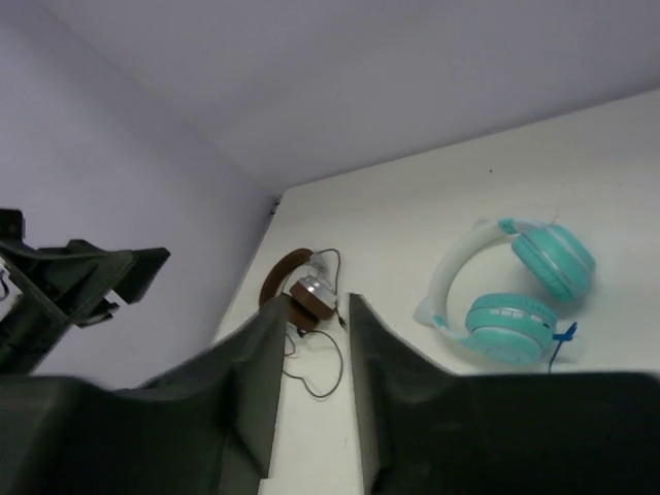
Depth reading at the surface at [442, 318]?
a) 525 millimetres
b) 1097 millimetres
a)
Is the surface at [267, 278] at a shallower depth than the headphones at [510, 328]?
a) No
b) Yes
a)
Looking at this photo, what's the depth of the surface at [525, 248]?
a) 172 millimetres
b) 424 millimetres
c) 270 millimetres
b)
